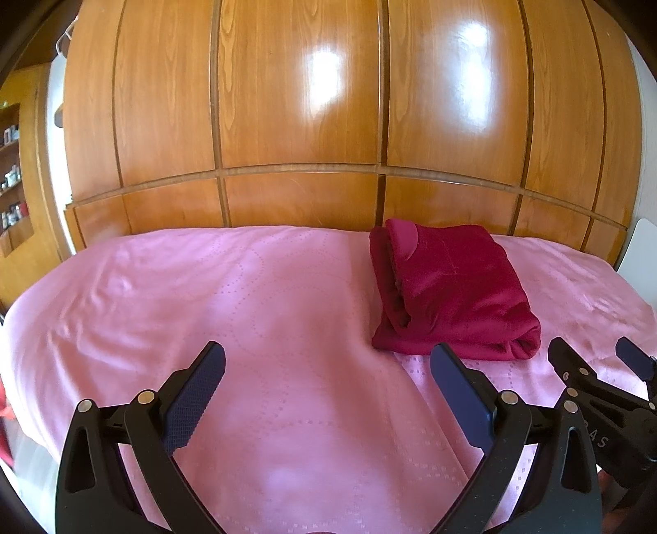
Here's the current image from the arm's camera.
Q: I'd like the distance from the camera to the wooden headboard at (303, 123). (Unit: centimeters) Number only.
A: 47.1
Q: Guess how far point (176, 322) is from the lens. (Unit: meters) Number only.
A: 0.270
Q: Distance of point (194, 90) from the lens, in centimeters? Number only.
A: 41.8
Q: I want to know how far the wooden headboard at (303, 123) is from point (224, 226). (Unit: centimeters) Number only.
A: 30.9
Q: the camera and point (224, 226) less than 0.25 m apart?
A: no
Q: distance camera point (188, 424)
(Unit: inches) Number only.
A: 2.7
